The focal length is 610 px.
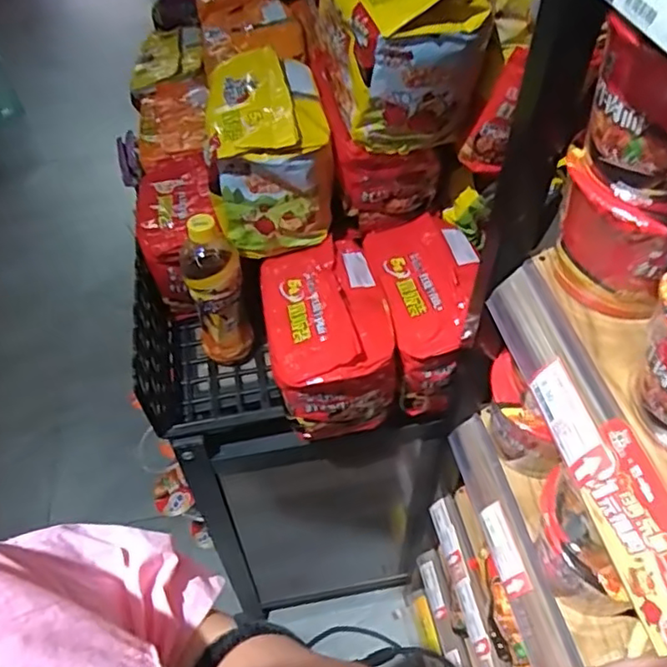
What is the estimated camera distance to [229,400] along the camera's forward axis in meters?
0.775

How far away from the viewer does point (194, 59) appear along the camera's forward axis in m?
1.022

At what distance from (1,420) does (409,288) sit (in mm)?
1513

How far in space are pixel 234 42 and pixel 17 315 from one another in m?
1.563

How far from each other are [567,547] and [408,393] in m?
0.255

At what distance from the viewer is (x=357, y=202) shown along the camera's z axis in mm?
727

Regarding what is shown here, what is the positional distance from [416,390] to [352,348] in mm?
124

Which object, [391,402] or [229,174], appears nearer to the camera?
[229,174]

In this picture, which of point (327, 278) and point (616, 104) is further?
point (327, 278)

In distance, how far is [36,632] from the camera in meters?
0.226

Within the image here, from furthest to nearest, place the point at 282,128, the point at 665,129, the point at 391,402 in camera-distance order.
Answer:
the point at 391,402 > the point at 282,128 > the point at 665,129

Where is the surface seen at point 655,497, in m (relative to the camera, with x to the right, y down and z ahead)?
(0.204, 0.104, 0.385)

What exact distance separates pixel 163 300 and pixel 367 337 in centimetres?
31.8

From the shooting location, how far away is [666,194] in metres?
0.394

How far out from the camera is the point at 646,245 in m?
0.418

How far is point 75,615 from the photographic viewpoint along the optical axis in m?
0.242

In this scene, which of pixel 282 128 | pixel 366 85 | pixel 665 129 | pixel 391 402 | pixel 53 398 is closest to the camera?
pixel 665 129

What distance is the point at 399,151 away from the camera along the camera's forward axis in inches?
25.93

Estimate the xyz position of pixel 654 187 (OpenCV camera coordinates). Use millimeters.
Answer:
(207, -94, 393)

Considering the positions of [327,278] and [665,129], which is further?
[327,278]

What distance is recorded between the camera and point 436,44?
546 mm

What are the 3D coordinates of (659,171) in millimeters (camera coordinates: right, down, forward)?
(203, -101, 381)

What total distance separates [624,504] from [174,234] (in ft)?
1.917
